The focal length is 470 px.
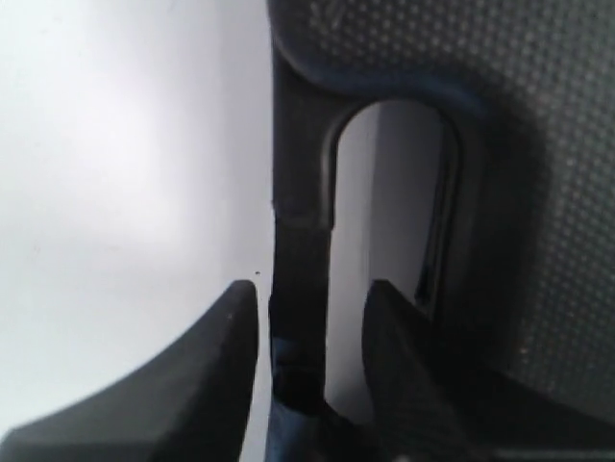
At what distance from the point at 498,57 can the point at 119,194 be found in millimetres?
121

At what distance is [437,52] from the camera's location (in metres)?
0.075

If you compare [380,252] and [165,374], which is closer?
[165,374]

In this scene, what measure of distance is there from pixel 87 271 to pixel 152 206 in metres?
0.036

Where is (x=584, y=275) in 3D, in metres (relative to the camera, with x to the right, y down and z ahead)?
(0.049, 0.011, 0.083)

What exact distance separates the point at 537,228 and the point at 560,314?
1.7 cm

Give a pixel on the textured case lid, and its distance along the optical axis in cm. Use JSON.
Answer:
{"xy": [539, 143], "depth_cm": 7.7}

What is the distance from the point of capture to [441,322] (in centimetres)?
10.0

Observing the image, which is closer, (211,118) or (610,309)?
(610,309)

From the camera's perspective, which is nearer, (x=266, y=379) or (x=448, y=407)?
(x=448, y=407)

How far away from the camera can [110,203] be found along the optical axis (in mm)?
155

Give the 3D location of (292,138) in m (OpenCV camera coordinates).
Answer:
(-0.003, -0.015, 0.097)

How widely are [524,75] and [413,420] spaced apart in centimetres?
6.1

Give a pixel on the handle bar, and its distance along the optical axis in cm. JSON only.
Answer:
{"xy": [299, 192], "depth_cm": 10.0}

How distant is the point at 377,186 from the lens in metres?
0.141

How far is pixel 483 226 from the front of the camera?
8.7cm

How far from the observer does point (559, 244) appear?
8.2cm

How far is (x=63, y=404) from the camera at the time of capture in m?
0.187

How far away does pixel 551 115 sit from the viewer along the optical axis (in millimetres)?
75
